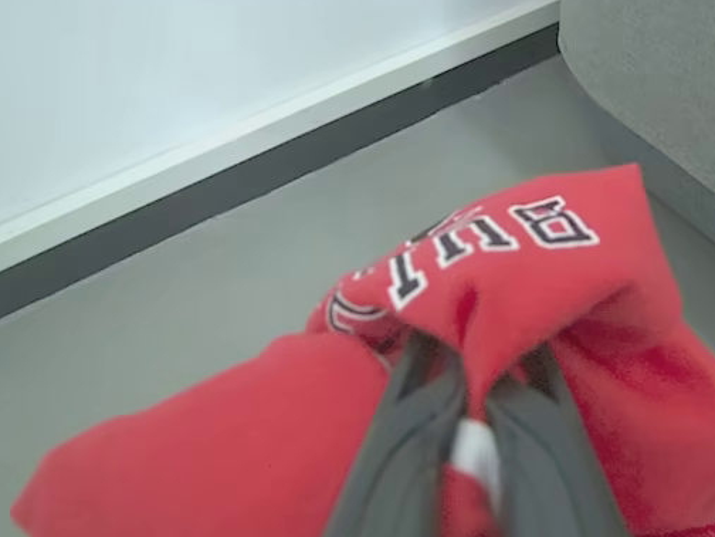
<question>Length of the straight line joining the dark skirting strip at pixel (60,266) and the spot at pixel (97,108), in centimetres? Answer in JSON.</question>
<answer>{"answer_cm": 11.9}</answer>
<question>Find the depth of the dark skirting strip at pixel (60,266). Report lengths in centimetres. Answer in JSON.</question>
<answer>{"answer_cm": 50.5}</answer>
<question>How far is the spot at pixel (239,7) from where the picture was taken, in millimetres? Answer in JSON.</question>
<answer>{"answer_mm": 453}</answer>
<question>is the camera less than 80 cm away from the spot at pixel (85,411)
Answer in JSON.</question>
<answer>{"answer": true}</answer>
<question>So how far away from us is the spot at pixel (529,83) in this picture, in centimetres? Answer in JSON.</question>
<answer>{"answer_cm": 60.5}</answer>
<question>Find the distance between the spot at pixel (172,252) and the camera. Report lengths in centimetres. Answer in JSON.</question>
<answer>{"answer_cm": 53.0}</answer>
